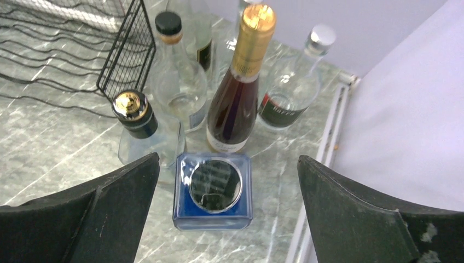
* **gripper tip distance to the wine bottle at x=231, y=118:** 7 inches
